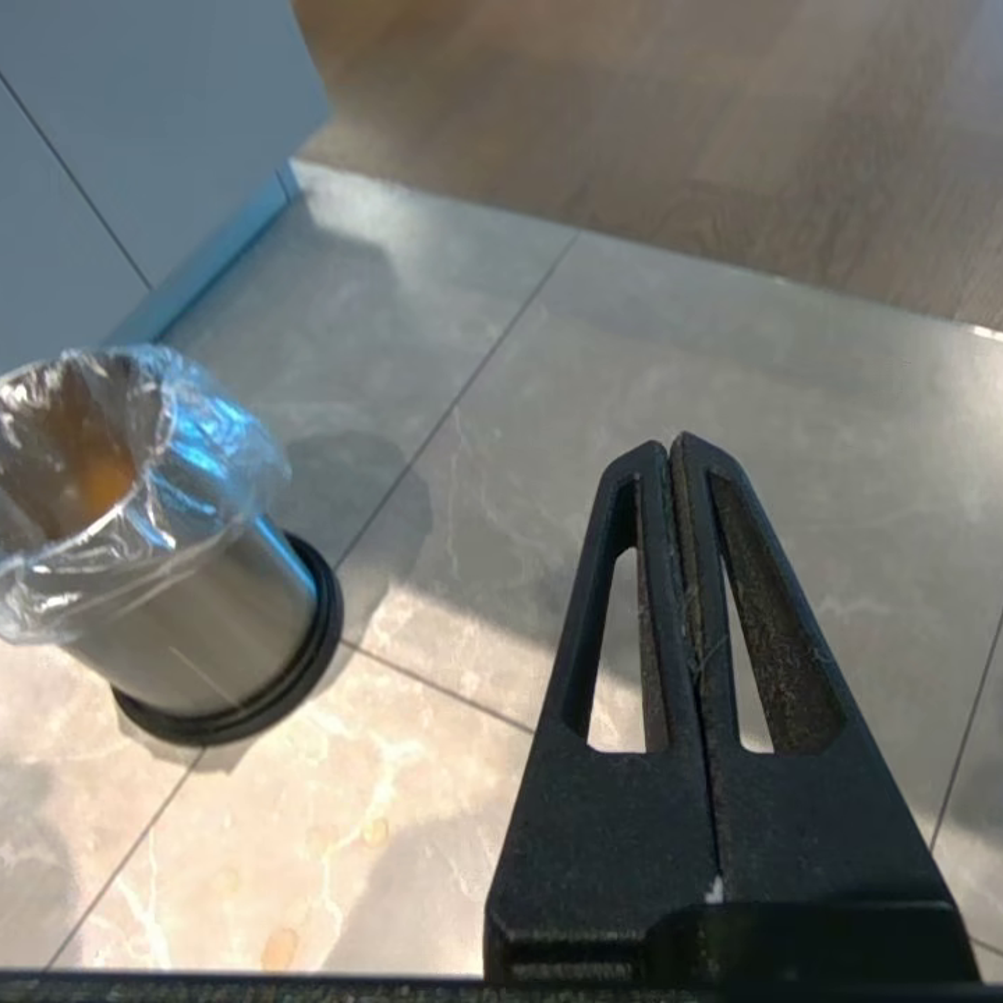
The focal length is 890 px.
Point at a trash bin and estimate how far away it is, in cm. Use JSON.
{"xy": [96, 478], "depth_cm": 72.7}
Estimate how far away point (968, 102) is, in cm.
115.7
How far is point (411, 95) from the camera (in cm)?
130.1
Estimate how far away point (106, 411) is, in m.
0.69
